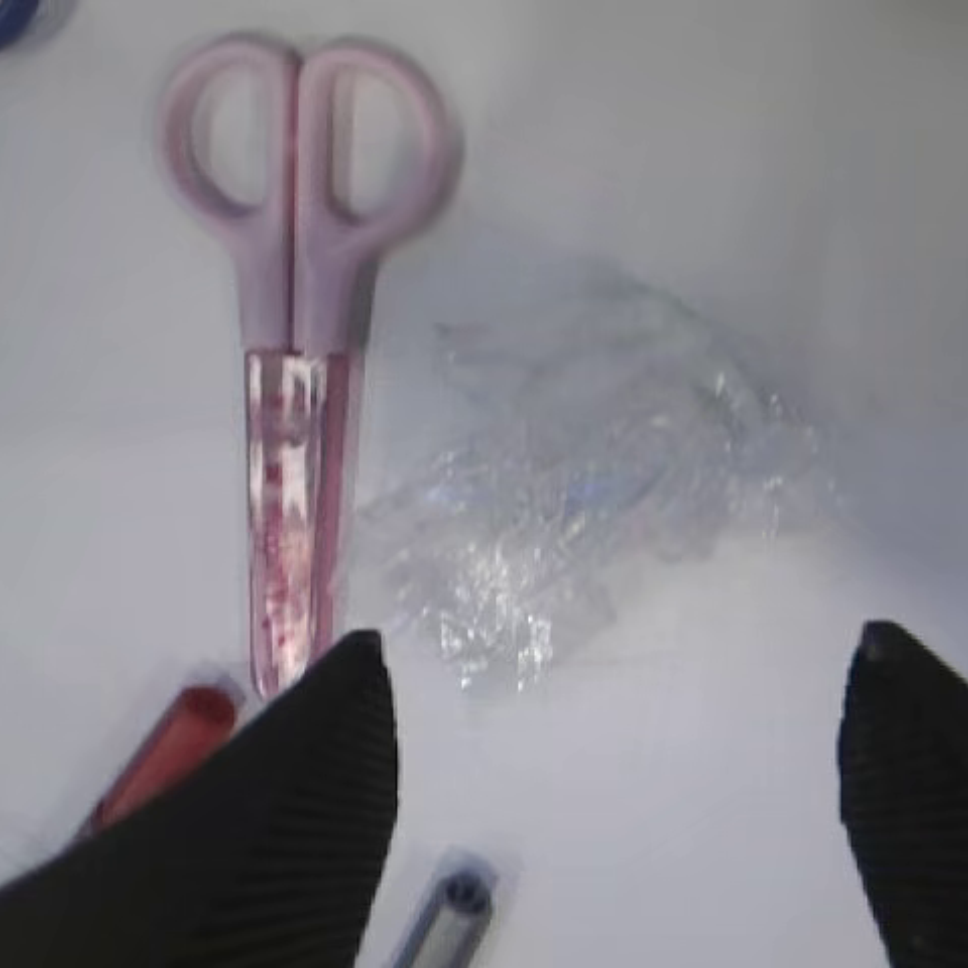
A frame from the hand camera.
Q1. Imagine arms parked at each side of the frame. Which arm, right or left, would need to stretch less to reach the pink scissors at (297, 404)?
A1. left

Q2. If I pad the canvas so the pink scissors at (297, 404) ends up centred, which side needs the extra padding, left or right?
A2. left

